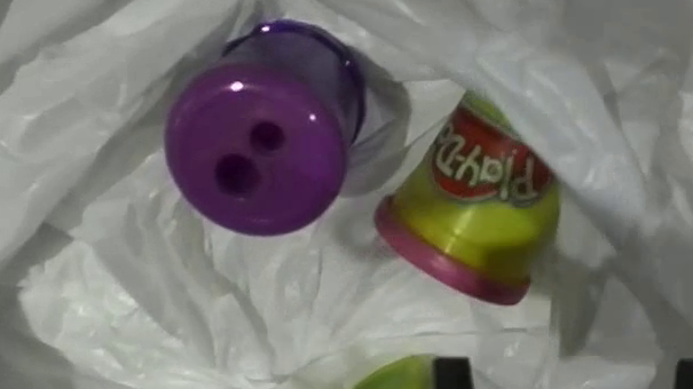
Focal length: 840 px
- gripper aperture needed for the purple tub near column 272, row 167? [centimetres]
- ~4.3 cm
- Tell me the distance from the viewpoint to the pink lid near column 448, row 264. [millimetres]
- ~230 mm
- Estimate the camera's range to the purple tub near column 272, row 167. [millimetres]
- ~207 mm
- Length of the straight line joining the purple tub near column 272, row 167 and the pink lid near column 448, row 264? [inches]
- ~2.2 in
